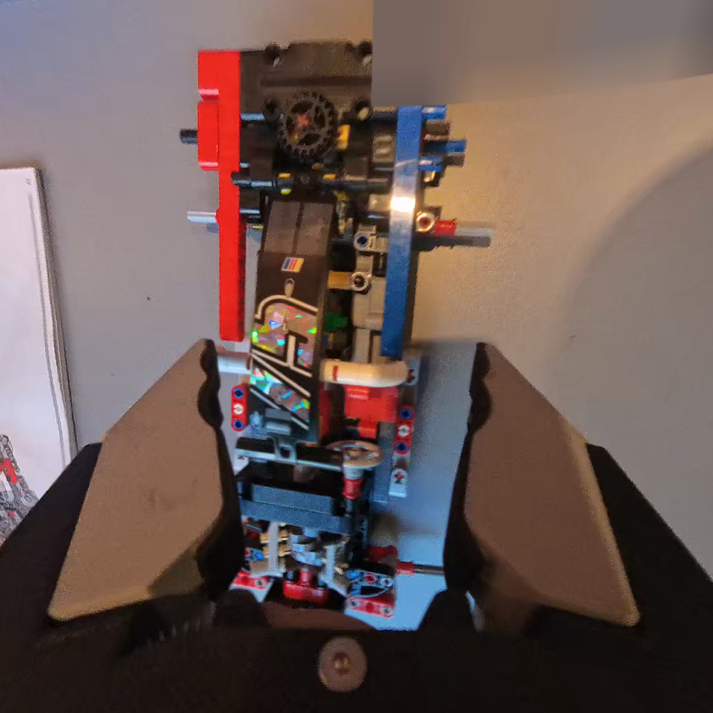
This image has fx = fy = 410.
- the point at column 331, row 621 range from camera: 17.9 centimeters
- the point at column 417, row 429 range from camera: 20.4 centimeters
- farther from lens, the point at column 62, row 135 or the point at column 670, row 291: the point at column 62, row 135
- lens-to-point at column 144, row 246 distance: 21.4 centimeters
